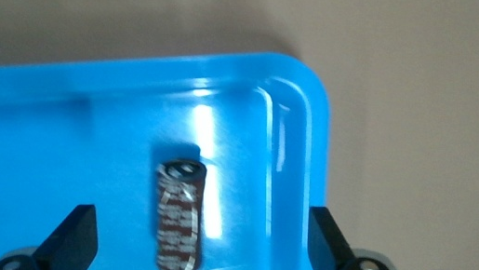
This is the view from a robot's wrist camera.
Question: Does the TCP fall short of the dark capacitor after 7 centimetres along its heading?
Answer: no

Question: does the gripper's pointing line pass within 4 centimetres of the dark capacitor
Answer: yes

